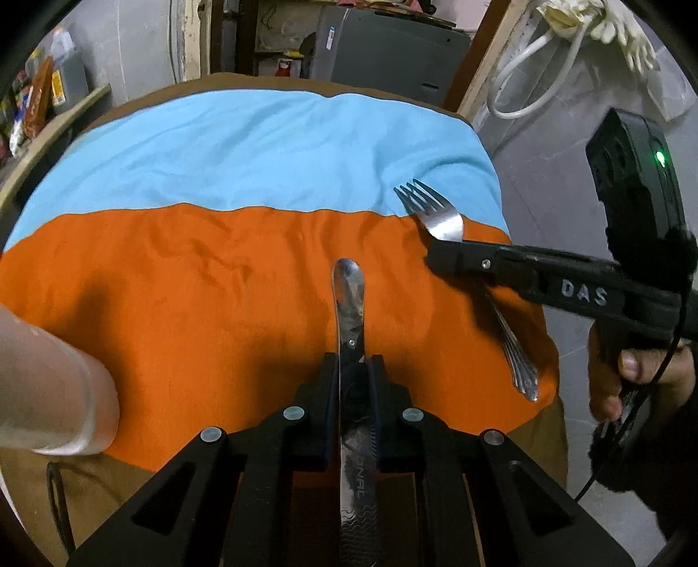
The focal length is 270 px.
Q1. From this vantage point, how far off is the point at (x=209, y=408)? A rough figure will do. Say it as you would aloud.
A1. Four inches.

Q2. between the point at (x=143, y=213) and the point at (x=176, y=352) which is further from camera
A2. The point at (x=143, y=213).

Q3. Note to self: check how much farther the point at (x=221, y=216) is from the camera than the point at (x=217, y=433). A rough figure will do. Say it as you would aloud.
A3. Three inches.

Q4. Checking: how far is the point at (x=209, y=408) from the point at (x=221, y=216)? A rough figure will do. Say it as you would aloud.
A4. Four inches.

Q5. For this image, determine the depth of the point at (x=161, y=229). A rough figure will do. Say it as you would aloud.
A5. Five inches.

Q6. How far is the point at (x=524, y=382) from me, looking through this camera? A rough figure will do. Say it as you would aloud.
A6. Six inches.

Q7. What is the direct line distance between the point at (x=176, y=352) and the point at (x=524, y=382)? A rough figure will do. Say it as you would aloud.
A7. Eight inches.

